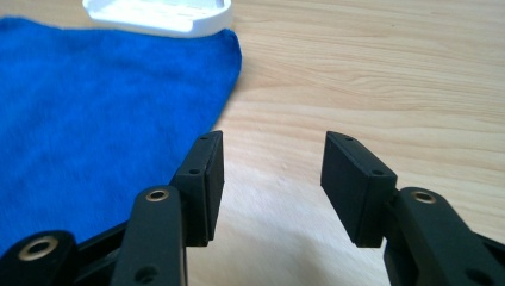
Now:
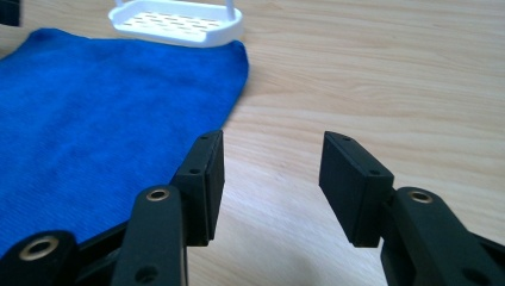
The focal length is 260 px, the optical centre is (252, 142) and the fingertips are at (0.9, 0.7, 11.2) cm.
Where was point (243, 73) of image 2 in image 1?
[236, 65]
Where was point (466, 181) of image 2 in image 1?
[479, 179]
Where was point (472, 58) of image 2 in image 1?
[474, 48]
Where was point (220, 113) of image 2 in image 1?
[212, 110]
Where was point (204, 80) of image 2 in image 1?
[192, 74]
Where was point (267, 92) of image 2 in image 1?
[262, 86]
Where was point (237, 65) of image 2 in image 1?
[229, 56]
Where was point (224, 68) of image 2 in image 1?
[214, 60]
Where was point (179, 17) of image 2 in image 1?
[162, 4]
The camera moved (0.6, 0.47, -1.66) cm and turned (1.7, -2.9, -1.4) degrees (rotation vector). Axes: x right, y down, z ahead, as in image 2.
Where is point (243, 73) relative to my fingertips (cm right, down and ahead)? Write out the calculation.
Match in image 1: (236, 65)
Lens distortion: small
Without the rotation = (236, 65) rotated by (-1.7, 2.9, 1.4) degrees = (251, 73)
Parallax in x = 251 - 243 = 8 px, too small to triangulate
Depth ~ 21.7 cm
Right of the camera = (x - centre x) * depth / focal length = (243 - 252) * 21.7 / 260 = -0.8 cm
Down from the camera = (y - centre y) * depth / focal length = (73 - 142) * 21.7 / 260 = -5.8 cm
From the fingertips = (right, down, depth) - fingertips = (-0.8, -5.8, 21.7) - (0.9, 0.7, 11.2) = (-1.7, -6.5, 10.5) cm
Between the fingers? no
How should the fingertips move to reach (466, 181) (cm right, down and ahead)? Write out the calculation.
Match in image 1: (479, 179)
Lens distortion: small
Without the rotation = (479, 179) rotated by (-1.7, 2.9, 1.4) degrees = (503, 195)
Parallax in x = 503 - 466 = 37 px
Pixels from centre = 503 - 252 = 251 px
Depth = (focal length * move right - pixels from centre * move ahead) / parallax = (260 * 0.6 - 251 * (-1.66)) / 37 = (156 - (-416.66)) / 37 = 572.66 / 37 = 15.5 cm
Right of the camera ~ 12.9 cm
Down from the camera ~ 2.4 cm
From the fingertips = (right, down, depth) - fingertips = (12.9, 2.4, 15.5) - (0.9, 0.7, 11.2) = (12.0, 1.7, 4.3) cm
Between the fingers? no
